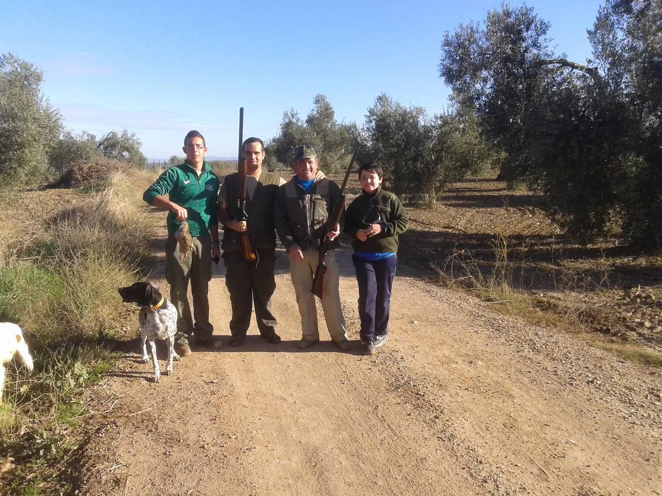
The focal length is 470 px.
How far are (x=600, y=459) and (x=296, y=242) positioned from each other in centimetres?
296

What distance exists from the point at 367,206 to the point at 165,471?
2.76m

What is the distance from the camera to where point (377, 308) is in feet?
15.6

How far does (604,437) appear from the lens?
329 centimetres

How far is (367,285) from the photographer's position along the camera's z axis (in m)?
4.55

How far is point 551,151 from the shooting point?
29.6 ft

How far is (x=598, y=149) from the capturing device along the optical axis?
27.9 feet

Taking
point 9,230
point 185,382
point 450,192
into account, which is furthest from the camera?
point 450,192

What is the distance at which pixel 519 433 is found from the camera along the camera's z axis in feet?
11.0

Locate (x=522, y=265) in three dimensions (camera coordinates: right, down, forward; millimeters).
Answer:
(3228, 302, 7863)

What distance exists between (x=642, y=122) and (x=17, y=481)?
9855 mm

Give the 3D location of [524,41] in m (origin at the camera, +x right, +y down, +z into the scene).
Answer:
(4.79, -5.11, 11.52)

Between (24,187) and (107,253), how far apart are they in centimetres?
956

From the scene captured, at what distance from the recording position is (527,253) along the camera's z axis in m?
10.1

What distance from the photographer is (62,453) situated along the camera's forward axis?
323 centimetres

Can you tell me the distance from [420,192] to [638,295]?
1011 cm

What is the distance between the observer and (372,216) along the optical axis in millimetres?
4469

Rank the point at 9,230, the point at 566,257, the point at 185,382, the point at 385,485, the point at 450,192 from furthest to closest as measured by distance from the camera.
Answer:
the point at 450,192 > the point at 566,257 > the point at 9,230 > the point at 185,382 > the point at 385,485

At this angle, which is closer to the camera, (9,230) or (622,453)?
(622,453)

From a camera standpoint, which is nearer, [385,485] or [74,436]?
[385,485]

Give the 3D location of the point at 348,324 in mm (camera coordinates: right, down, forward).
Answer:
(219, 941, 5711)

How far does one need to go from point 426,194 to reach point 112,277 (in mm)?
12162
